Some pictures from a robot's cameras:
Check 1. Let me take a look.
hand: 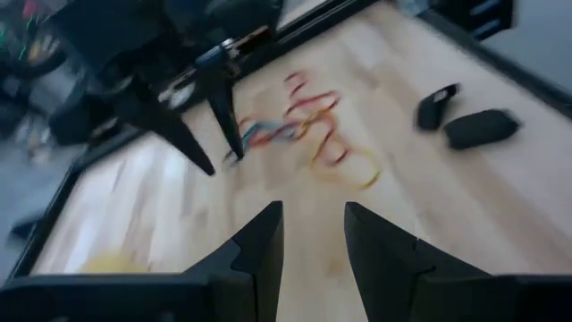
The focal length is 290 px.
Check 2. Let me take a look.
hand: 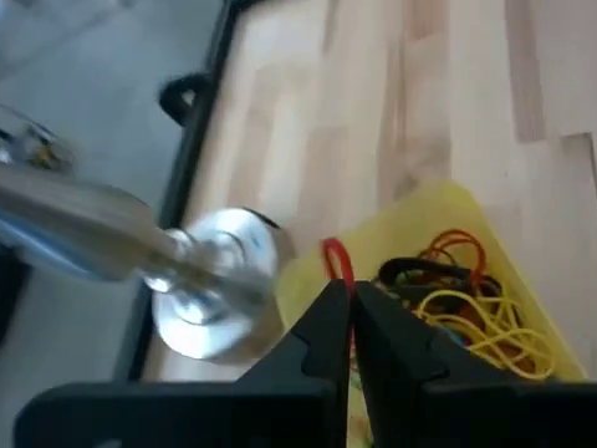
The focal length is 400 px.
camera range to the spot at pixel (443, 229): 23.7 cm
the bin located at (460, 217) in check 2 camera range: 21.9 cm
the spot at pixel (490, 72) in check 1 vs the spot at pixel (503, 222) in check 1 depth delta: 8.7 cm
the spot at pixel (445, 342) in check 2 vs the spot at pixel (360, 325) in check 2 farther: The spot at pixel (360, 325) in check 2
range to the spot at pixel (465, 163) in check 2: 28.6 cm
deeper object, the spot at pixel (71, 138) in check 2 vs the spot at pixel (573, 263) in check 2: The spot at pixel (71, 138) in check 2
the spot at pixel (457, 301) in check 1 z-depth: 4.6 cm
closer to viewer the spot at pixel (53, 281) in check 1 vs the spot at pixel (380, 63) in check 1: The spot at pixel (53, 281) in check 1
